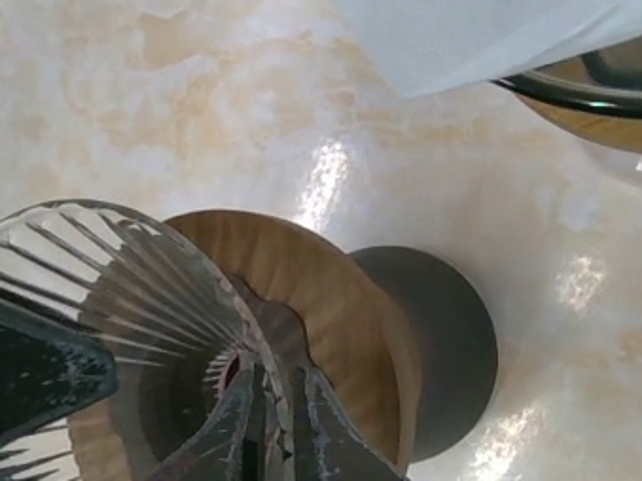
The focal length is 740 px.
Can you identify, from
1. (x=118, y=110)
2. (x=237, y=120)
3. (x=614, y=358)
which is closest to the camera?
(x=614, y=358)

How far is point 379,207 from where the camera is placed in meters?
0.324

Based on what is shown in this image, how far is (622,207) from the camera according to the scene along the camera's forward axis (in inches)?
11.13

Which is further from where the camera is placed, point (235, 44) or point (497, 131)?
point (235, 44)

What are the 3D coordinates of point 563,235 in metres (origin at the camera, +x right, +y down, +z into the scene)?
(0.094, -0.002, 0.291)

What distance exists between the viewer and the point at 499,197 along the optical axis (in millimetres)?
303

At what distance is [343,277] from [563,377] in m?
0.147

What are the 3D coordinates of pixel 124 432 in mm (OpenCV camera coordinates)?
(-55, 54, 204)

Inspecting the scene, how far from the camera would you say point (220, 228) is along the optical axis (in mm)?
193

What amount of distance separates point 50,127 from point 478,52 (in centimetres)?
36.8

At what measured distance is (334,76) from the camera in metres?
0.336

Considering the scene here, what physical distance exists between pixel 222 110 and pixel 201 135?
16 millimetres

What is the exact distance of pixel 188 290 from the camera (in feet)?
0.635

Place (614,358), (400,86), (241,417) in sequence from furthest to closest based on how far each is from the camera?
(614,358) → (241,417) → (400,86)

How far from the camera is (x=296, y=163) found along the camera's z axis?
0.342 metres

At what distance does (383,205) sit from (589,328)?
0.098 meters

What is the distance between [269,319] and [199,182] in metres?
0.194

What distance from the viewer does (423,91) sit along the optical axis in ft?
0.285

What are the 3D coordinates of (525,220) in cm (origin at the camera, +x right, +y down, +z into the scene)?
(8.1, -0.8, 29.8)

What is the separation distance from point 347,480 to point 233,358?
12.1 centimetres

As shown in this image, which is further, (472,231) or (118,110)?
(118,110)

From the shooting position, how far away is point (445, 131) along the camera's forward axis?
1.028ft
